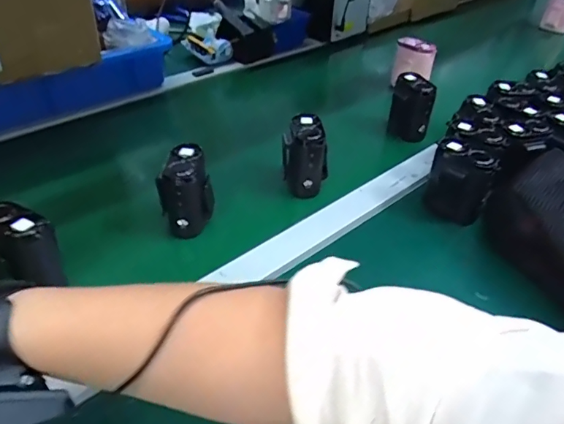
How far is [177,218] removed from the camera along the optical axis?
502mm

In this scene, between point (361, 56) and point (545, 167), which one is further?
point (361, 56)

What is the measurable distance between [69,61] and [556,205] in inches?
24.60

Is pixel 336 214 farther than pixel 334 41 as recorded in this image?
No

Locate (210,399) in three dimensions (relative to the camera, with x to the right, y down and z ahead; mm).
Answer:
(-43, 112, 284)

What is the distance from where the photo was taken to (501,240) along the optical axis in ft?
1.62

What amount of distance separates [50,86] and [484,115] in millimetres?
595

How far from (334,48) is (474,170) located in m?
0.64

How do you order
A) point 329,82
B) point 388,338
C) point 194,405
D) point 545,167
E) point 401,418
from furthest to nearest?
1. point 329,82
2. point 545,167
3. point 194,405
4. point 388,338
5. point 401,418

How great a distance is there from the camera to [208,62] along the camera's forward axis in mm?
876

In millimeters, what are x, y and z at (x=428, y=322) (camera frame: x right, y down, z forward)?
(81, 61, 261)

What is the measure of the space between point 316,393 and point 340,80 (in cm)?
93.5

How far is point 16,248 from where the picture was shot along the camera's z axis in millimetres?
399

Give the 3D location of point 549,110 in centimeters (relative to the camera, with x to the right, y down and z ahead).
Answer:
(35.0, -13.2, 62.0)

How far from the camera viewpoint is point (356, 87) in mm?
1101

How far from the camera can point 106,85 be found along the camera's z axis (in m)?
0.71

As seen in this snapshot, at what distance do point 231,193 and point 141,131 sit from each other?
408 millimetres

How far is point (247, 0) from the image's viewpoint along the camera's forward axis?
94.8 centimetres

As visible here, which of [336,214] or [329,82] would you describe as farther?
[329,82]

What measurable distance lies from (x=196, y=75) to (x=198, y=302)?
67.2cm

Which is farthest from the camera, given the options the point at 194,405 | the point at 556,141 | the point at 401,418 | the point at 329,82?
the point at 329,82

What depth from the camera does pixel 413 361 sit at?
248 mm

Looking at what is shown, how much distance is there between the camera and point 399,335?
259mm
